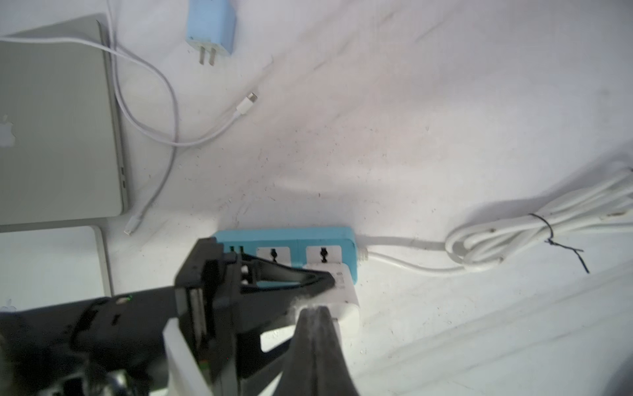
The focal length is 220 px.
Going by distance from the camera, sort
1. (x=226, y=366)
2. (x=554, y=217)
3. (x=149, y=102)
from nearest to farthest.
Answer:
(x=226, y=366), (x=554, y=217), (x=149, y=102)

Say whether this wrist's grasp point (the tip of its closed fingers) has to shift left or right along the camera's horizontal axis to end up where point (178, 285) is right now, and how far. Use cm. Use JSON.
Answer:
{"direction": "left", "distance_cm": 7.4}

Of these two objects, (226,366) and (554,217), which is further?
(554,217)

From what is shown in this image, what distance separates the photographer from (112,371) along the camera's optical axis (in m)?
0.122

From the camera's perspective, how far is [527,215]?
8.24 inches

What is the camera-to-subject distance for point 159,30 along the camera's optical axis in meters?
0.254

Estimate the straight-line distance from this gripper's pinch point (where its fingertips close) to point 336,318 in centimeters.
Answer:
7.4

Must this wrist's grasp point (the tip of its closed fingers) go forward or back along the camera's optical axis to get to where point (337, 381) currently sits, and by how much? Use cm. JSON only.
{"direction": "back", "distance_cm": 3.6}

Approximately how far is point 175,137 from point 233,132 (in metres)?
0.072

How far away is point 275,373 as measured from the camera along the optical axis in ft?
0.503

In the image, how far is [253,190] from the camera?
25.1 cm

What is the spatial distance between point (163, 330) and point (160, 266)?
18.1 centimetres

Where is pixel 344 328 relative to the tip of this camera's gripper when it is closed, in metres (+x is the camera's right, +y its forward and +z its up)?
(0.023, 0.065, -0.040)

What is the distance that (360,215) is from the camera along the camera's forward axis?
237 millimetres

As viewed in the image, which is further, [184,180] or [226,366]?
[184,180]

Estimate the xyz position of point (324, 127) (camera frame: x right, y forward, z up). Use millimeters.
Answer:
(13, 235, 66)

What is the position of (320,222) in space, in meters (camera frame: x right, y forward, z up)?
(0.009, 0.243, -0.029)

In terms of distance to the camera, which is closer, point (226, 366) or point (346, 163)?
point (226, 366)

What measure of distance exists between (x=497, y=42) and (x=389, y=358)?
31.5 cm

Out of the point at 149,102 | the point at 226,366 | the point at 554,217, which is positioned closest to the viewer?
the point at 226,366

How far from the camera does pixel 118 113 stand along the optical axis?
0.268m

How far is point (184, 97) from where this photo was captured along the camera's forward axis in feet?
0.836

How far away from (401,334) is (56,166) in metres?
0.446

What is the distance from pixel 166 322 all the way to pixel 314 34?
261mm

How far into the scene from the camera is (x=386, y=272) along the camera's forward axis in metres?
0.237

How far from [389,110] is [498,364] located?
265mm

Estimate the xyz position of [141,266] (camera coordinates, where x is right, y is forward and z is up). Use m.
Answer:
(-0.213, 0.276, -0.084)
